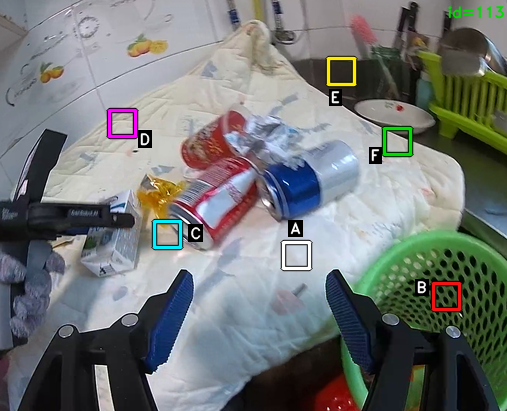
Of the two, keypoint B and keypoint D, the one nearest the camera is keypoint B.
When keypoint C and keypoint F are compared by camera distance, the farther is keypoint F.
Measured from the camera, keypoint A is 23 cm away.
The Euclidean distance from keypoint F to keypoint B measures 28 cm.
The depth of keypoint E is 58 cm.
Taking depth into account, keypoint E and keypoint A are 61 cm apart.
